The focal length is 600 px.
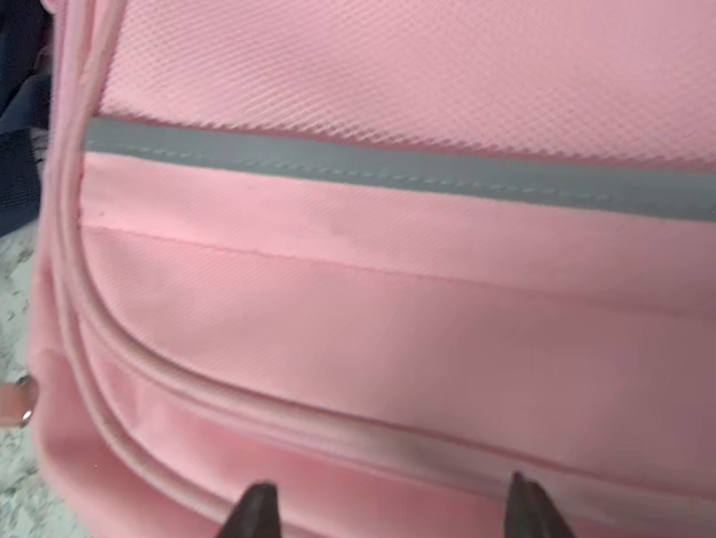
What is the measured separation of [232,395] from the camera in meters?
0.144

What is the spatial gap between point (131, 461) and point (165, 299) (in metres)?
0.039

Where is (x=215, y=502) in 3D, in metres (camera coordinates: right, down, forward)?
(-0.033, 0.049, 0.152)

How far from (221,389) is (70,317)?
0.054 m

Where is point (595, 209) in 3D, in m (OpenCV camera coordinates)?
(0.045, -0.011, 0.110)

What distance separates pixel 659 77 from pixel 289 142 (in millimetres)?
77

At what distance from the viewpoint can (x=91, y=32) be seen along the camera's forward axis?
0.557 feet

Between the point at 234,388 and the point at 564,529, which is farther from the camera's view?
the point at 234,388

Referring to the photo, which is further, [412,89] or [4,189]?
[4,189]

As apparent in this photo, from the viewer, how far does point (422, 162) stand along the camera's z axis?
12.3cm

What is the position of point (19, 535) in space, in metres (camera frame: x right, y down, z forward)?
(-0.126, 0.091, 0.250)

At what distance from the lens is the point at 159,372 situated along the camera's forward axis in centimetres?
14.9

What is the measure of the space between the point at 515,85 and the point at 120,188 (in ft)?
0.330

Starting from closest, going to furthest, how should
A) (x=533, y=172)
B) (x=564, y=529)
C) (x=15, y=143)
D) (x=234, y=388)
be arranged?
(x=564, y=529) < (x=533, y=172) < (x=234, y=388) < (x=15, y=143)

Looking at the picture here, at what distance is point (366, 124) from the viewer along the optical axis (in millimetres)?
130

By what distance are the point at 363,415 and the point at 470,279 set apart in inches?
1.43

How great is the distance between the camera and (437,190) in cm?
12.1

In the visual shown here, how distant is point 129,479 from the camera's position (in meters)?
0.166

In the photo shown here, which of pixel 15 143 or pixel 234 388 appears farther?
pixel 15 143

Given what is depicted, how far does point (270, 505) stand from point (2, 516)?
0.211 m

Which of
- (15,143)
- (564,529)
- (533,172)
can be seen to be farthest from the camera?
(15,143)

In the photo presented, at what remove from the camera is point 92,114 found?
161mm

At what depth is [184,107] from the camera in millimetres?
149
